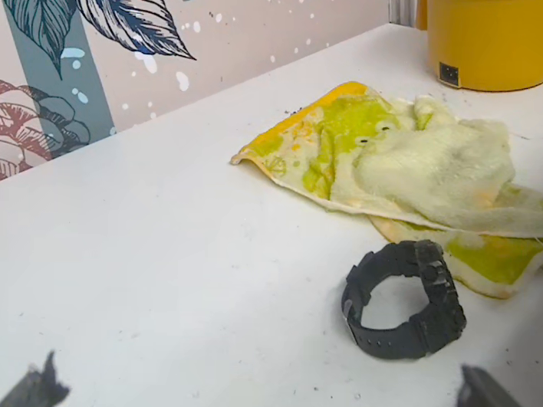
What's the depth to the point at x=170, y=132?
The point at x=170, y=132 sits 64.7 cm from the camera.

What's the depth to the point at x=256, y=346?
The point at x=256, y=346 sits 37.3 cm from the camera.

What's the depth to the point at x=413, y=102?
The point at x=413, y=102 sits 59.0 cm from the camera.

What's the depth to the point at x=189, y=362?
The point at x=189, y=362 sits 36.8 cm from the camera.

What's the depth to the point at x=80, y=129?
The point at x=80, y=129 sits 66.4 cm from the camera.

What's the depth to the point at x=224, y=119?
The point at x=224, y=119 sits 65.7 cm from the camera.

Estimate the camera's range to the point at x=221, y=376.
From where the picture was taken, the point at x=221, y=376 is about 35.7 cm away.

